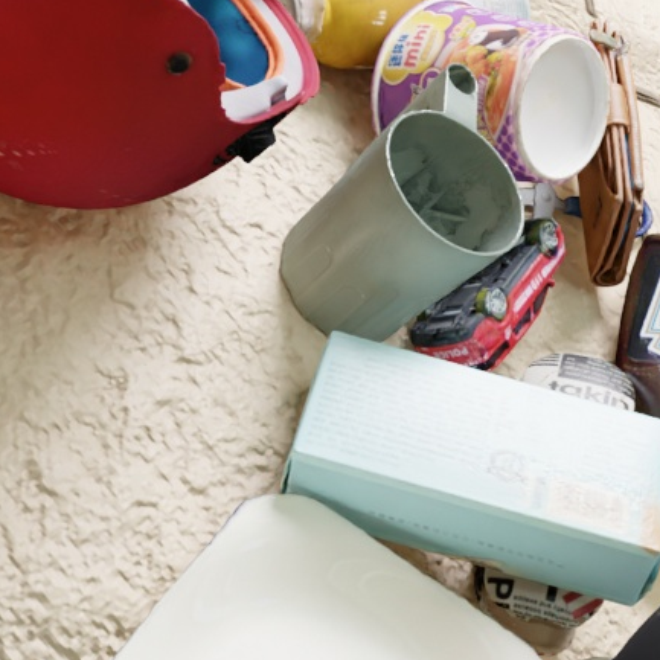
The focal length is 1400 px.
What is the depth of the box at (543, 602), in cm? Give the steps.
Edge pixels: (585, 355), (535, 649)
Actual span: about 15.3 cm
Apparent span = sqrt((585 - 535)^2 + (649 - 355)^2) = 298 px
Distance from the camera = focal length * actual span / apparent span = 1400 * 15.3 / 298 = 71.9 cm
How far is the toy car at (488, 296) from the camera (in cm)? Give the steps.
Edge pixels: (415, 351), (560, 229)
Actual span: about 10.4 cm
Apparent span = sqrt((560 - 415)^2 + (351 - 229)^2) = 189 px
Distance from the camera = focal length * actual span / apparent span = 1400 * 10.4 / 189 = 77.0 cm
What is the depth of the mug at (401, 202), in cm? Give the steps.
Edge pixels: (311, 325), (492, 144)
Actual span: about 13.2 cm
Apparent span = sqrt((492 - 311)^2 + (325 - 144)^2) = 256 px
Distance from the camera = focal length * actual span / apparent span = 1400 * 13.2 / 256 = 72.2 cm
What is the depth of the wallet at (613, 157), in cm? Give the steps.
Edge pixels: (600, 21), (615, 286)
Actual span: about 15.9 cm
Apparent span = sqrt((615 - 600)^2 + (286 - 21)^2) = 265 px
Distance from the camera = focal length * actual span / apparent span = 1400 * 15.9 / 265 = 84.0 cm
